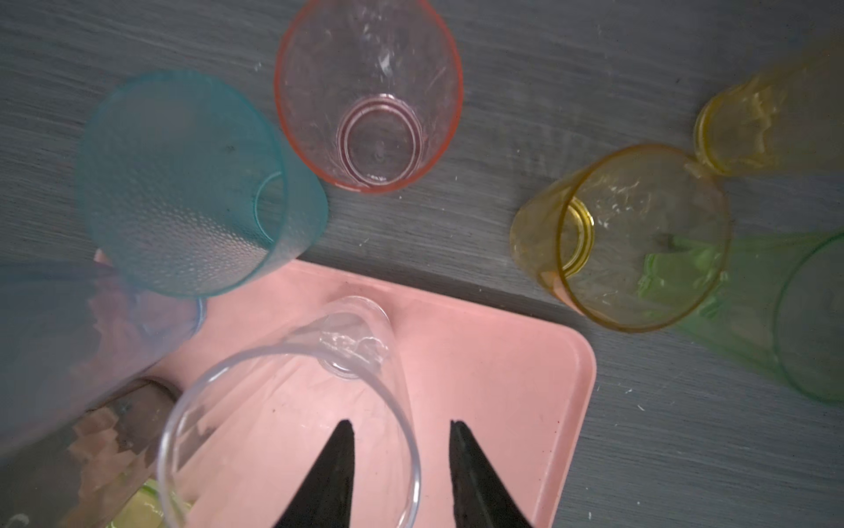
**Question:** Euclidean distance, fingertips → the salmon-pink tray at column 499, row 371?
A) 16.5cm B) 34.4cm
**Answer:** A

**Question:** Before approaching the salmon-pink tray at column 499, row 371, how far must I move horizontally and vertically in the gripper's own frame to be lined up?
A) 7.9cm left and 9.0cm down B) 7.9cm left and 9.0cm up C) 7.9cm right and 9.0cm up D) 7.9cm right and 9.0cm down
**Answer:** D

